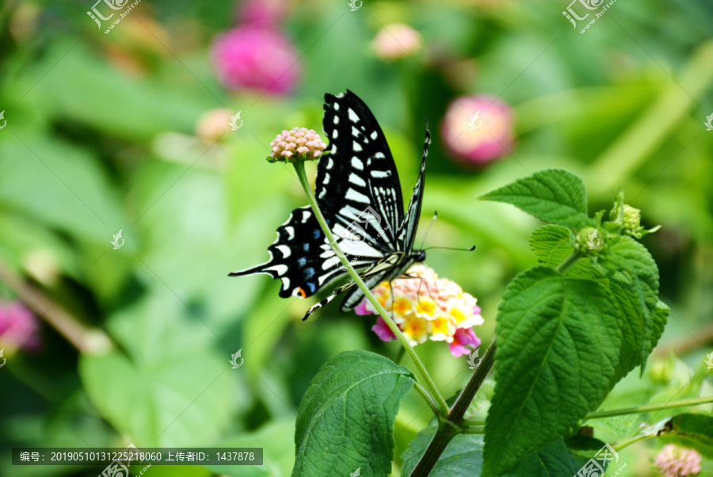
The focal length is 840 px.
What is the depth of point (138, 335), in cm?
33.7
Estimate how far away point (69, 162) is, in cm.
35.7
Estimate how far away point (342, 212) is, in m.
0.244
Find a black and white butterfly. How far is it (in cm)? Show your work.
Pixel: (348, 213)
Edges: (306, 318), (375, 120)
Span in pixels = sqrt((375 - 306)**2 + (318 - 120)**2) = 210 px
Actual span ~ 6.0 cm
Depth = focal length * actual span / span in pixels = 840 * 6.0 / 210 = 24.0 cm
